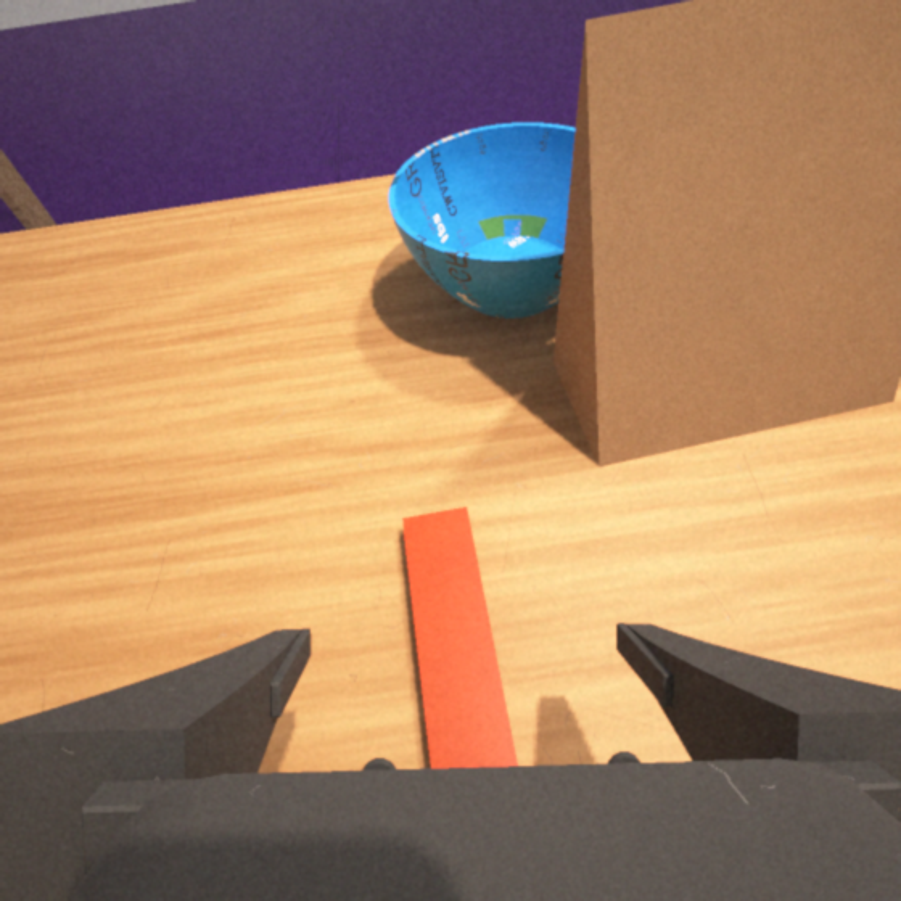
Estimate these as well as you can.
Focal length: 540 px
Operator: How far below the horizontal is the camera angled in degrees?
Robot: 54 degrees.
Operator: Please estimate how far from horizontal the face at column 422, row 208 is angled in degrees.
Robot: 66 degrees.
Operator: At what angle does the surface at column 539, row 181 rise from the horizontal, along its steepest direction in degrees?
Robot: 63 degrees.
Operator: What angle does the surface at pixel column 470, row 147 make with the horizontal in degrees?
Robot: 80 degrees.
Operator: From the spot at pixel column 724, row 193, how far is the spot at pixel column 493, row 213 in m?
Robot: 0.18 metres.
